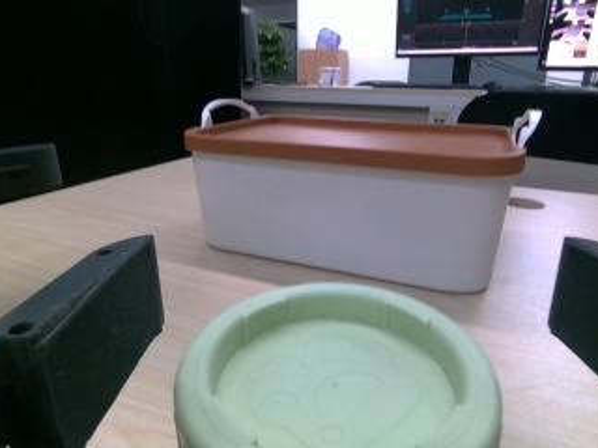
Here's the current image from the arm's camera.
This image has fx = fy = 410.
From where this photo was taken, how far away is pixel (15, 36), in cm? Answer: Somewhere near 115.3cm.
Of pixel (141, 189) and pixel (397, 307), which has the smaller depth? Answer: pixel (397, 307)
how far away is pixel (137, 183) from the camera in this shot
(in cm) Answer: Estimated at 57.4cm.
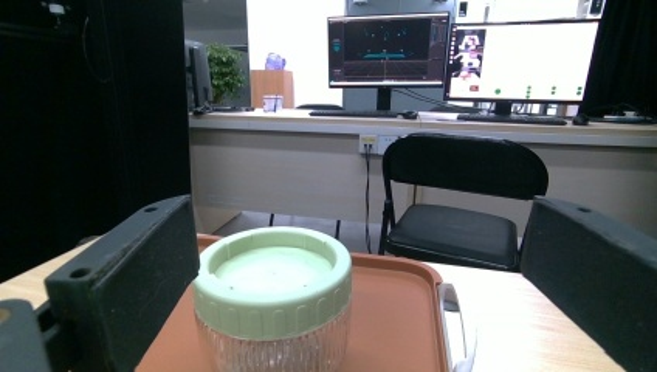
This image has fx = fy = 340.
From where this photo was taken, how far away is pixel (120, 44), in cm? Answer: Somewhere near 132.6cm.
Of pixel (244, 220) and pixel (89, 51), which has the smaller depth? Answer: pixel (89, 51)
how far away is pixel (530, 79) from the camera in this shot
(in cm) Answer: Estimated at 151.1cm.
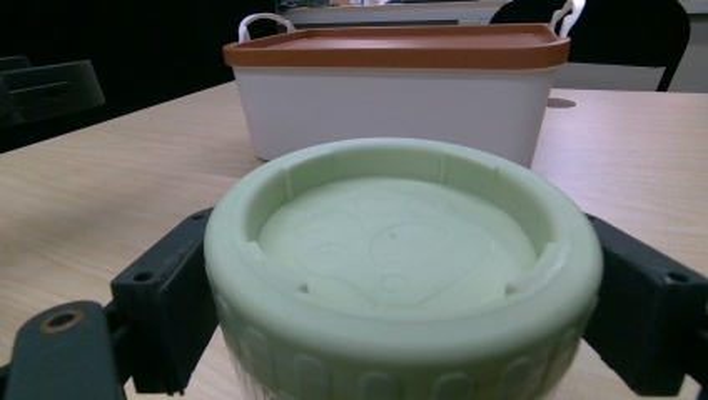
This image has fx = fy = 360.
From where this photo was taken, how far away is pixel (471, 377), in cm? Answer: Somewhere near 4.9cm.
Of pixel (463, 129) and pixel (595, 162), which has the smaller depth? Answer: pixel (463, 129)
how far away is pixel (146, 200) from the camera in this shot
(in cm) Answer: Estimated at 27.3cm.
